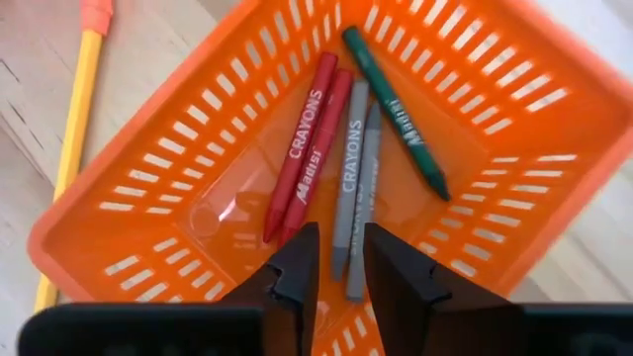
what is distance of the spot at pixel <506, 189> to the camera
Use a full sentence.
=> The camera sees the spot at pixel <506, 189> at a depth of 122 millimeters.
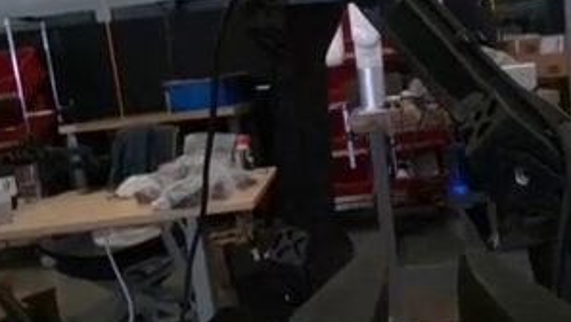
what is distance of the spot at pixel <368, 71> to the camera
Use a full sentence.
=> The camera sees the spot at pixel <368, 71> at a depth of 2402 millimeters.
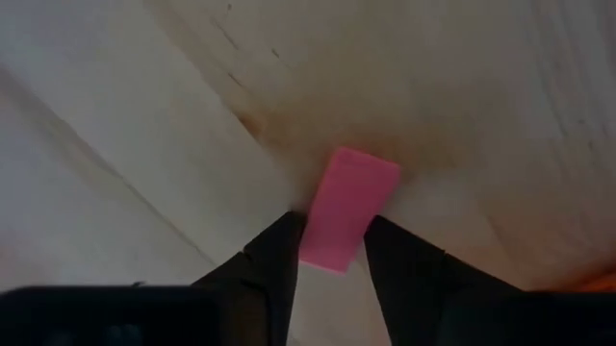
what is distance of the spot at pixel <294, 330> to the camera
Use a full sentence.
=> The camera sees the spot at pixel <294, 330> at a depth of 139 millimeters.
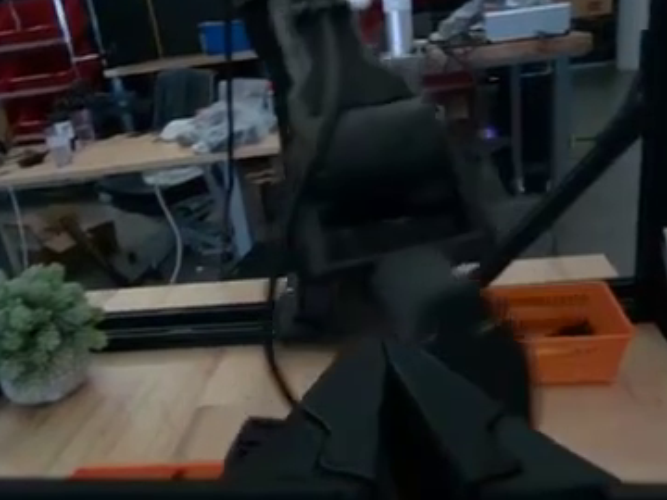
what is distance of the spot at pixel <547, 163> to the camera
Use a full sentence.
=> The camera sees the spot at pixel <547, 163> at a depth of 3312 millimeters.
